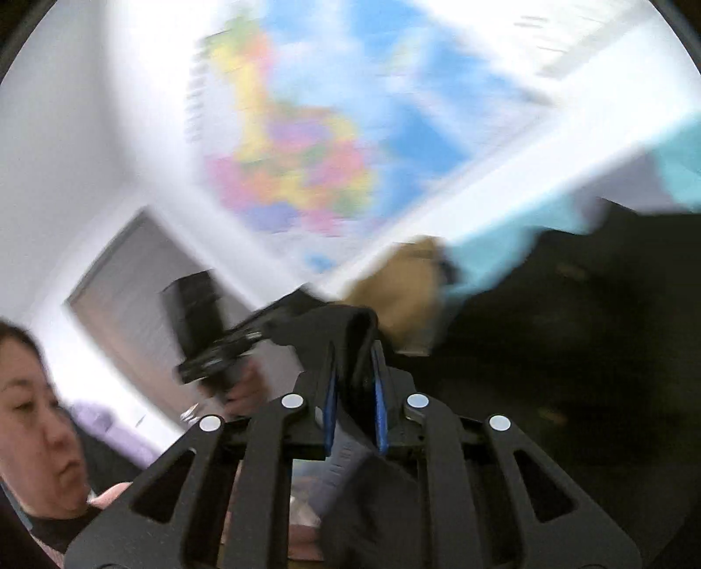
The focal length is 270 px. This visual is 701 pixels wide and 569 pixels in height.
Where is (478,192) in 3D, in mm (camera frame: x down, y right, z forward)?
(-138, 191, 361)

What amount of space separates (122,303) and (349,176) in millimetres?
1636

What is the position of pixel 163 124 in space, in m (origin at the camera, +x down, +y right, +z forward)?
(-0.546, -0.646, 0.623)

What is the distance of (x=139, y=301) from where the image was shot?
1.275 m

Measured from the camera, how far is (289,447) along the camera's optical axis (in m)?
0.067

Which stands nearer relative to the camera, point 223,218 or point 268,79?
point 268,79

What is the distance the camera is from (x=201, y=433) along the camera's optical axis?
0.204 feet

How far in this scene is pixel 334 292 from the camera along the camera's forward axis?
2.925 feet

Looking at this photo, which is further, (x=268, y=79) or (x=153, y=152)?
(x=153, y=152)

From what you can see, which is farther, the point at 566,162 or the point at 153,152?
the point at 153,152

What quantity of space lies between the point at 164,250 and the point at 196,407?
3.265 ft

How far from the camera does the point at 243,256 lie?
1.110 m

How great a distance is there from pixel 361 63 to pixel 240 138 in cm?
37.4

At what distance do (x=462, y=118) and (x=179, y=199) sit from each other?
125.0 cm

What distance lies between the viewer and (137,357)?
4.001 feet

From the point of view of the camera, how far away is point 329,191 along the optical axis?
0.537 m

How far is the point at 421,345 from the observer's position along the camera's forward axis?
372mm
